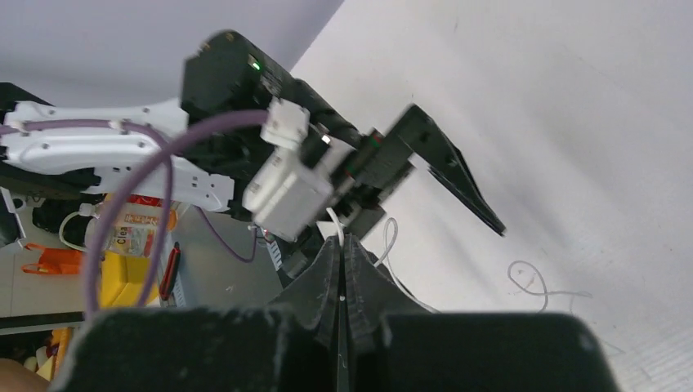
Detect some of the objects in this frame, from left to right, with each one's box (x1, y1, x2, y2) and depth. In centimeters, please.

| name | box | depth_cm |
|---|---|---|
| orange plastic object | [21, 243, 82, 275] | 241.8 |
| clear plastic bottle | [85, 203, 177, 257] | 95.7 |
| red pen | [159, 242, 181, 301] | 94.2 |

